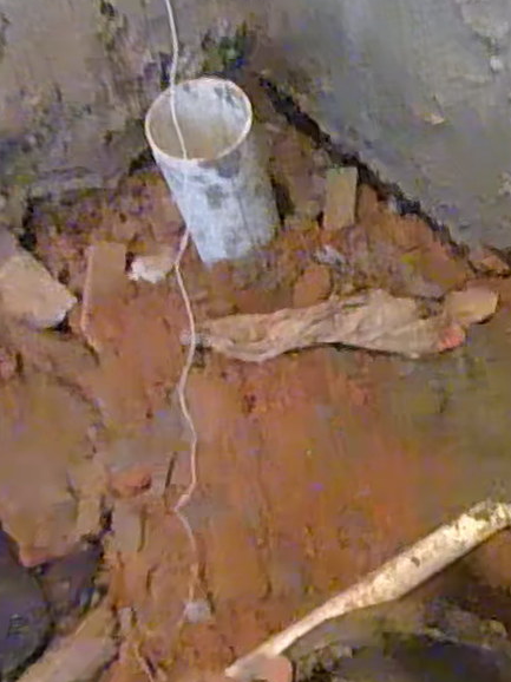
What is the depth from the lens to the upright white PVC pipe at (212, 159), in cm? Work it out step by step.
Edge pixels: (182, 81), (251, 255)
Physical span across the view ≈ 17.3 cm
Apparent span = √((251 - 182)² + (255 - 81)²) = 187 px
Focal length ≈ 820 px
Distance = focal length × physical span / apparent span = 820 × 17.3 / 187 = 75.9 cm
